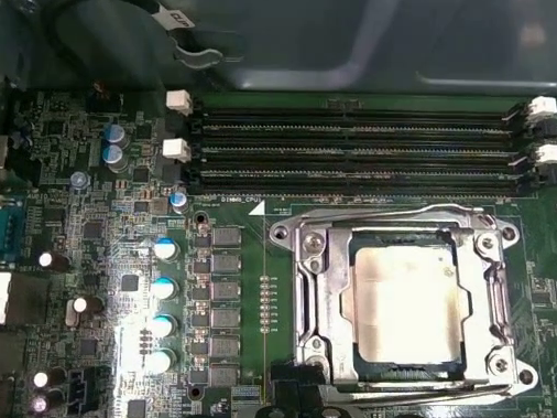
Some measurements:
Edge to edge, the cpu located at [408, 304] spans 4 cm.
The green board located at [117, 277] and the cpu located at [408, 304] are 11 cm apart.
